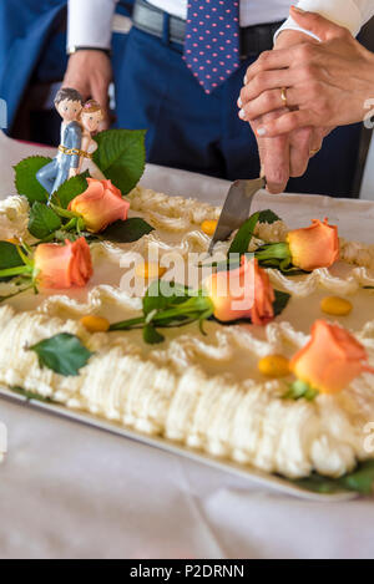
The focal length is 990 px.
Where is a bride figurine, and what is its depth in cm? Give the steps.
Location: (87, 141)
Opposite edges: (90, 174), (91, 100)
Size in pixels = √((91 − 90)² + (174 − 100)²) = 74 px
Actual size ≈ 8.4 cm
Distance = focal length × actual size ÷ size in pixels = 990 × 8.4 ÷ 74 = 112.4 cm
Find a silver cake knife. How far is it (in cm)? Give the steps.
Location: (236, 208)
Opposite edges: (210, 253), (256, 178)
Size in pixels = √((256 − 210)² + (253 − 178)²) = 88 px
Actual size ≈ 10.1 cm
Distance = focal length × actual size ÷ size in pixels = 990 × 10.1 ÷ 88 = 113.6 cm
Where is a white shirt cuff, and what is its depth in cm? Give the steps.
Location: (294, 26)
Opposite edges: (281, 26), (319, 39)
Size in pixels = √((319 − 281)² + (39 − 26)²) = 40 px
Actual size ≈ 5.1 cm
Distance = focal length × actual size ÷ size in pixels = 990 × 5.1 ÷ 40 = 126.2 cm
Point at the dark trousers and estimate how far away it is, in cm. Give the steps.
Location: (210, 121)
Opposite edges: (115, 76), (352, 188)
Size in pixels = √((352 − 115)² + (188 − 76)²) = 262 px
Actual size ≈ 40.6 cm
Distance = focal length × actual size ÷ size in pixels = 990 × 40.6 ÷ 262 = 153.4 cm
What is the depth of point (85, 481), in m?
0.87
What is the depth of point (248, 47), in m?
1.40
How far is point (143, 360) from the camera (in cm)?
91.7
